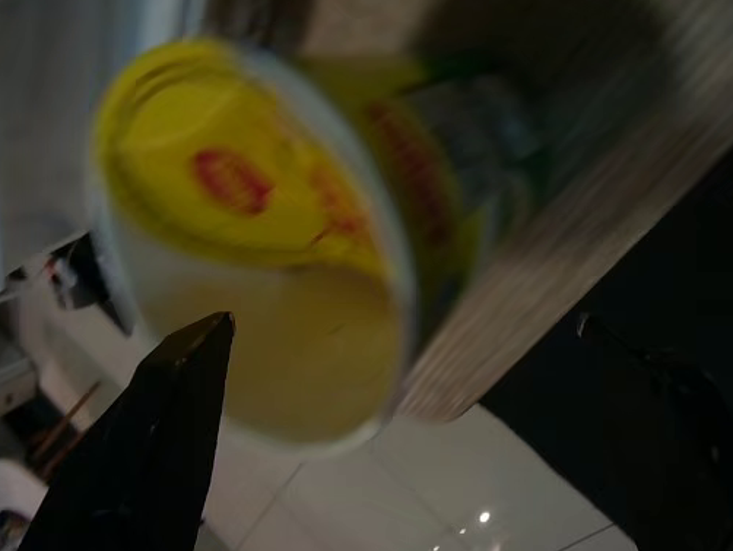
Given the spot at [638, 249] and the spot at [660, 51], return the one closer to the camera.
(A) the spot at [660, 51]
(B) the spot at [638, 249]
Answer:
A
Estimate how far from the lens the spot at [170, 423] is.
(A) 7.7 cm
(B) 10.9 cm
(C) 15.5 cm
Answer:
A
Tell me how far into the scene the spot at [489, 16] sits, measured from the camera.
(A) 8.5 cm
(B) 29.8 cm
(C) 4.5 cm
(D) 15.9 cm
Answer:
D
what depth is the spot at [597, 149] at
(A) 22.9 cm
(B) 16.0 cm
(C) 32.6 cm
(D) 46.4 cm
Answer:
B
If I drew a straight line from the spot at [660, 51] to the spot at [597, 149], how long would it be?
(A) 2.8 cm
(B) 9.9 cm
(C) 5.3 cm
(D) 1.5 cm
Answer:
A
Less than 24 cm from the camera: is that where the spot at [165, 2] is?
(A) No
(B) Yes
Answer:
B
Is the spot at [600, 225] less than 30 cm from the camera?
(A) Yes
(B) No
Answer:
A
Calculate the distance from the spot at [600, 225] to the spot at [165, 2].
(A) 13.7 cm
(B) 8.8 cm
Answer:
A
